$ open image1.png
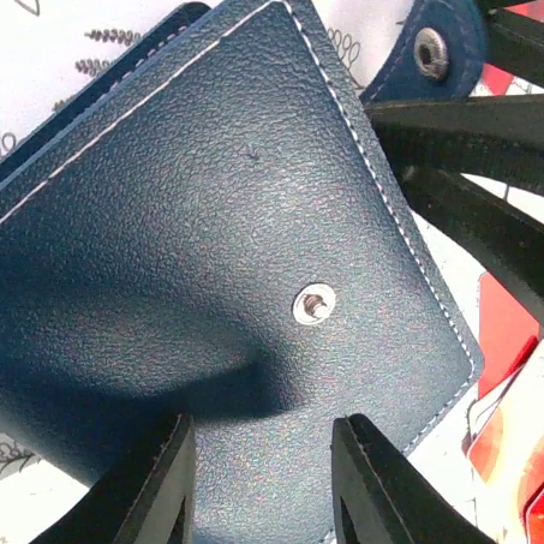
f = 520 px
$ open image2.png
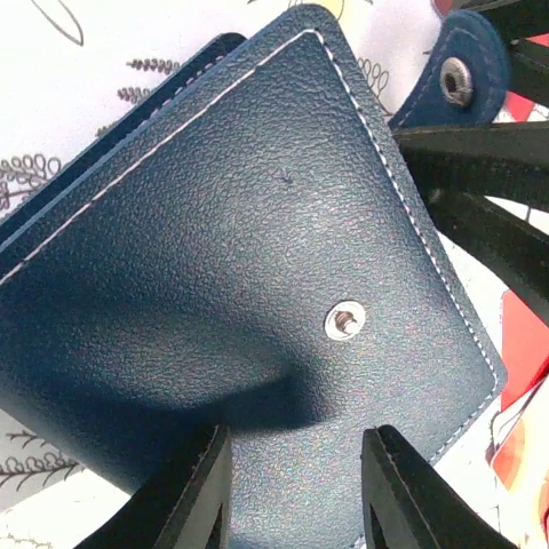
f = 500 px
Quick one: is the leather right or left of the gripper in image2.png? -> right
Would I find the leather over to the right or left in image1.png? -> right
